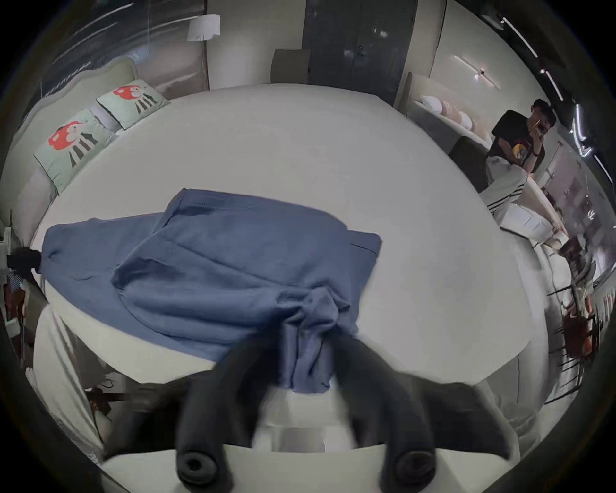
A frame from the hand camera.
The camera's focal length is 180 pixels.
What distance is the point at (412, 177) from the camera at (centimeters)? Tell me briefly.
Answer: The distance between the lens and the point at (412, 177) is 28.7 cm.
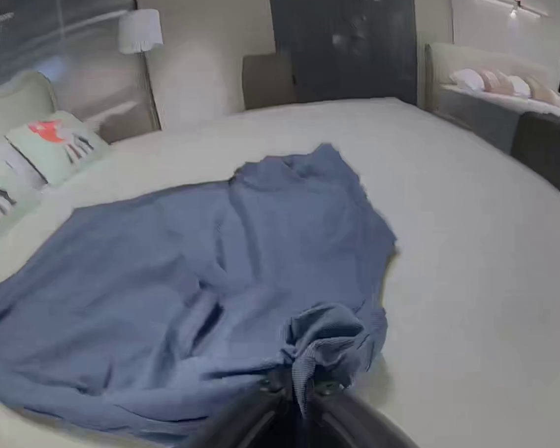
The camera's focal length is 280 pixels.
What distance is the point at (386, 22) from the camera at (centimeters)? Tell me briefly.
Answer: The distance between the lens and the point at (386, 22) is 223.3 cm.
